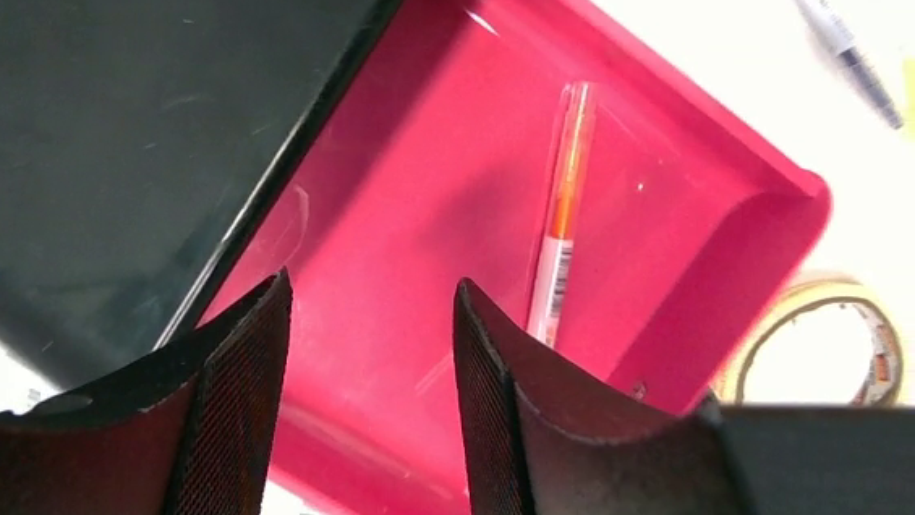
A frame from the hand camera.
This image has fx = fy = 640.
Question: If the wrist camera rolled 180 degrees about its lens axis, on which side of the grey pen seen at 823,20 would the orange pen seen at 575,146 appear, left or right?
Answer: right

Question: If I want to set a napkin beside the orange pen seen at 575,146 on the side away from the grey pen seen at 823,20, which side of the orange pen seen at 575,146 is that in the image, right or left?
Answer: left

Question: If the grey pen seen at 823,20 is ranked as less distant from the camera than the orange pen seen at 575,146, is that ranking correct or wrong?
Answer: wrong

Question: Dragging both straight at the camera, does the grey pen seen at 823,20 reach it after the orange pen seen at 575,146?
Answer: yes

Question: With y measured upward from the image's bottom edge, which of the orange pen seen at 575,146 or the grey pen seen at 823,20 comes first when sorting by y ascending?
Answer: the orange pen

